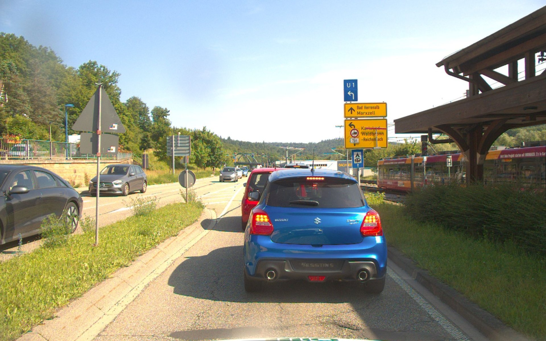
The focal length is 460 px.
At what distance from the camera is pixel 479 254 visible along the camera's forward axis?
7.12m

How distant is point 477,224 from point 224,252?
16.2ft

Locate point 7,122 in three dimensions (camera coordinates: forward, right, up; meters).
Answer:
(60.85, -35.80, 5.78)

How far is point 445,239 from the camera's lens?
27.9ft

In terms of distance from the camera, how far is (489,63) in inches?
473

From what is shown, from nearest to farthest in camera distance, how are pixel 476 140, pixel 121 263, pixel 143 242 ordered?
pixel 121 263 → pixel 143 242 → pixel 476 140

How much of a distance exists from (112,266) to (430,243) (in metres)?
5.16

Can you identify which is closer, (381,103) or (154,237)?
(154,237)

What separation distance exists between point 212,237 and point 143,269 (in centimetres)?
353

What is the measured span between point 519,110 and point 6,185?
1047 centimetres

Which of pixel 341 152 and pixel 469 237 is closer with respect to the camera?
pixel 469 237

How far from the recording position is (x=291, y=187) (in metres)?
6.48

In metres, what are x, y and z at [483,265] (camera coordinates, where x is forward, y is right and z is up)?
(5.83, 2.61, -1.19)

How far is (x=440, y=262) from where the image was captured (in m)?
6.53

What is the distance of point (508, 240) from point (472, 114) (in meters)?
3.45

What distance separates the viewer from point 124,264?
20.6 feet

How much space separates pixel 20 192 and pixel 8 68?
7470 centimetres

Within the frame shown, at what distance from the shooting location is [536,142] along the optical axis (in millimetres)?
24135

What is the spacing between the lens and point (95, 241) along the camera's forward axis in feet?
25.3

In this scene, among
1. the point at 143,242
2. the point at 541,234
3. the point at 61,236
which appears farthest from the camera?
the point at 143,242

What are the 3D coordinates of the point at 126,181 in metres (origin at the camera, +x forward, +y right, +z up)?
(23.18, -7.61, -0.67)

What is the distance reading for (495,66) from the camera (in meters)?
12.1
